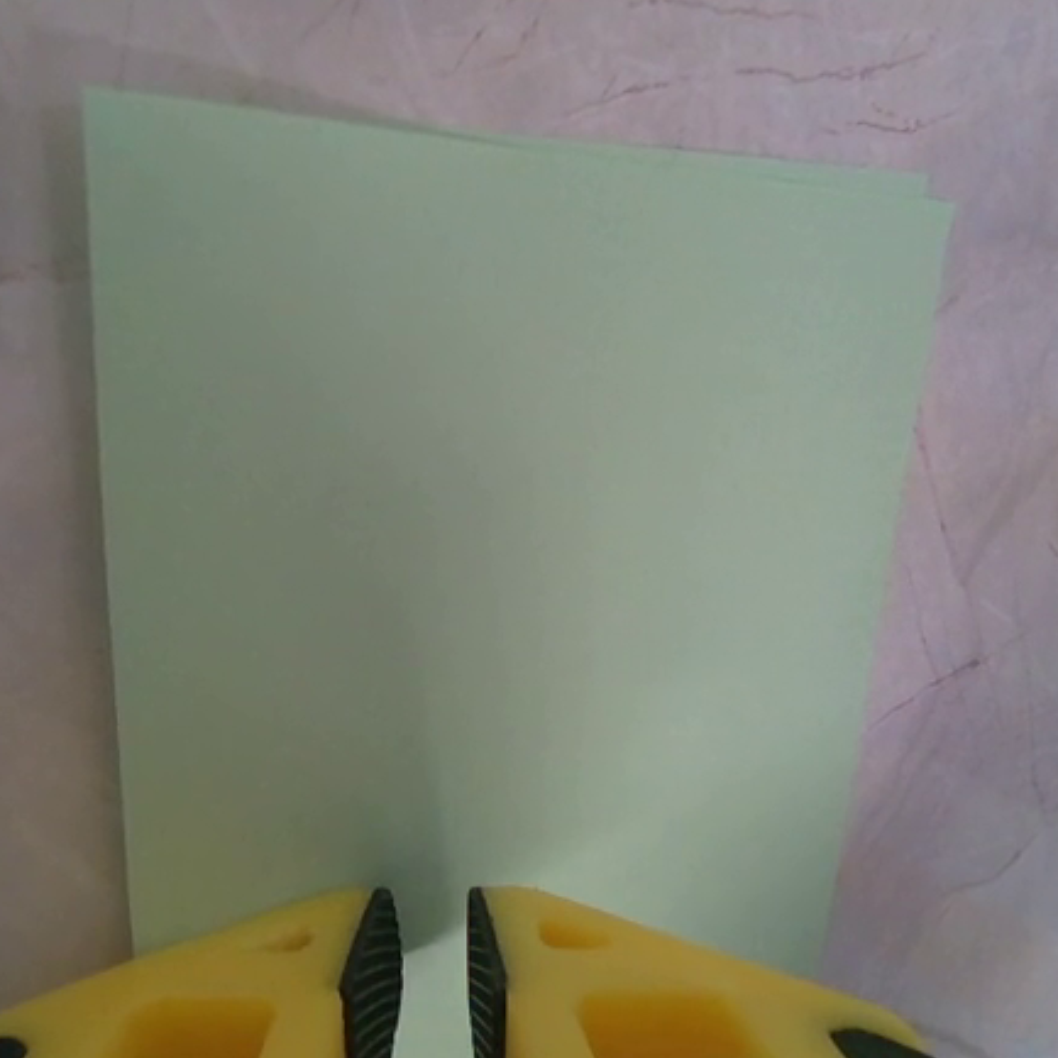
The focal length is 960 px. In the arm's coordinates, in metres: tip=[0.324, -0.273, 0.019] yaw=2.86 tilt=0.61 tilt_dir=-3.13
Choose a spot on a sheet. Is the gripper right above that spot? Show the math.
Sheet: pixel (502, 521)
Spot straight below the gripper: (407, 921)
Error right in the picture ≈ 0.009 m
Error up in the picture ≈ 0.039 m
Picture right, in the arm's axes = (cos(yaw), sin(yaw)) = (cos(2.86), sin(2.86)) = (-0.961, 0.278)
Picture up, in the arm's axes = (-sin(yaw), cos(yaw)) = (-0.278, -0.961)
Move = error right · picture right + error up · picture up = 0.009 · (-0.961, 0.278) + 0.039 · (-0.278, -0.961) = (-0.019, -0.035) m
Target = tip + move = (0.324, -0.273) + (-0.019, -0.035) = (0.305, -0.308) m
Distance to move = √((-0.019)² + (-0.035)²) = 0.040 m
Lined up (within 0.02 m)? 0.040 ≥ 0.02, so no
